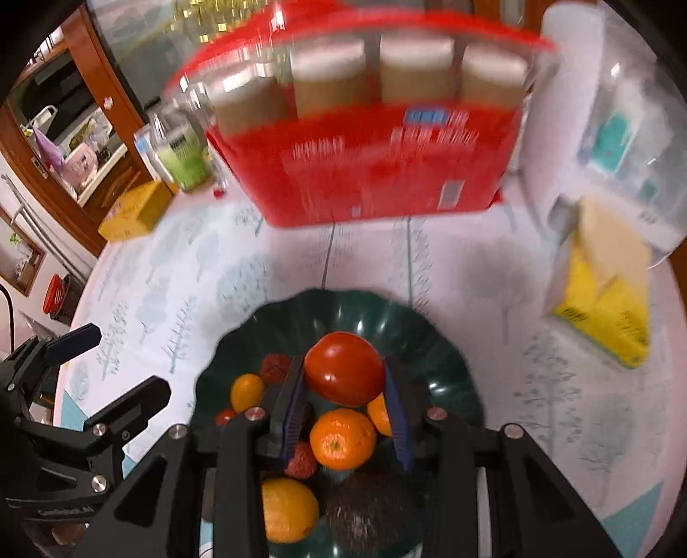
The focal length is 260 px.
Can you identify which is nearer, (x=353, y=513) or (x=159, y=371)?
(x=353, y=513)

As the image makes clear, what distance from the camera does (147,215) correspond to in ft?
1.152

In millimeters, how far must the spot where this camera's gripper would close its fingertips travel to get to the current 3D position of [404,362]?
88

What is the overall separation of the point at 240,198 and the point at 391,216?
0.743ft

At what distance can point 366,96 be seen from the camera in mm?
150

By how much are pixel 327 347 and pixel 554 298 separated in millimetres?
221

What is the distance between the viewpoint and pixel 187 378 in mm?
235

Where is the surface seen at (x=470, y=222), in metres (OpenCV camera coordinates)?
(0.143, -0.083, 0.266)

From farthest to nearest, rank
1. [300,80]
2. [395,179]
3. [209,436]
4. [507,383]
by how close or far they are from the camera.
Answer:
1. [395,179]
2. [507,383]
3. [300,80]
4. [209,436]

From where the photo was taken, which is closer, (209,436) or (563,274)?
(209,436)

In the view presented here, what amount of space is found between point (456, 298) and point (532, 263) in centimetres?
10.7

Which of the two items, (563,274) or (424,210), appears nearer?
(563,274)

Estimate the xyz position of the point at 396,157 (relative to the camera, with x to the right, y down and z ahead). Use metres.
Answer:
(0.044, -0.115, 0.195)

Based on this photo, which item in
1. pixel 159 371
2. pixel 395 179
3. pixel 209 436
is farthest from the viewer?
pixel 159 371

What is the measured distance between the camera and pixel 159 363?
248mm

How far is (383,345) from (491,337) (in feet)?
0.328

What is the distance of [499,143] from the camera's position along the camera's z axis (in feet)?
0.562

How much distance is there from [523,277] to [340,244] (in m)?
0.200

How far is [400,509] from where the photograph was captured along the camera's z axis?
11.6cm

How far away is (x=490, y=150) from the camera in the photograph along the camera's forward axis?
179 mm

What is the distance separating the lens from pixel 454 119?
15.5 centimetres

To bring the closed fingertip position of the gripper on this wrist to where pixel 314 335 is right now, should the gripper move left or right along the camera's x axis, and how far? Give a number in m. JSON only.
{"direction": "left", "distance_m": 0.027}

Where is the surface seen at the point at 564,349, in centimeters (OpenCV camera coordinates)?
(21.3, 5.2, 18.4)

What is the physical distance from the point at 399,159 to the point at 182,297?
11.46 inches

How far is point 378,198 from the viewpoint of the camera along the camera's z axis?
9.75 inches

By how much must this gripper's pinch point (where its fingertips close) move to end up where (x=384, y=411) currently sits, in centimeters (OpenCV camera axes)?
(2.6, 4.1, 3.2)

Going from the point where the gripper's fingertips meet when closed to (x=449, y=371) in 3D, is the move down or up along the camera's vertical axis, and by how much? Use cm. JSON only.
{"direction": "down", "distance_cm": 2.1}
